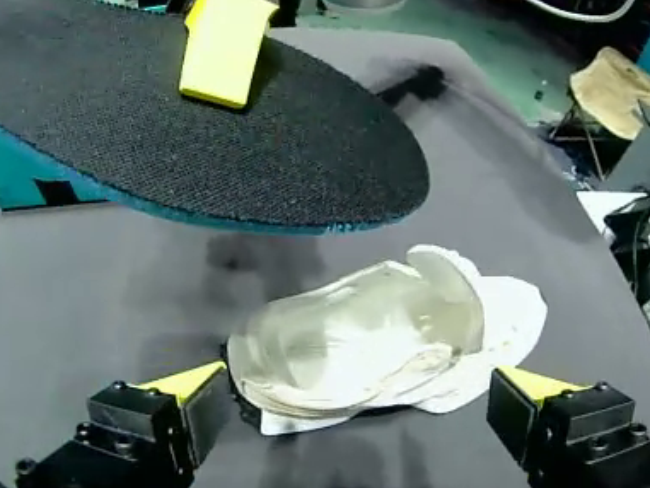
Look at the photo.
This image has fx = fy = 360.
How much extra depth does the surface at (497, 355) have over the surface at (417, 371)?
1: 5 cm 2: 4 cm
1
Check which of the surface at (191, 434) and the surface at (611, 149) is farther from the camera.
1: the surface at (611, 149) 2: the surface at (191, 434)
1
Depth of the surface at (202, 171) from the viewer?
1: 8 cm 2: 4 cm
1
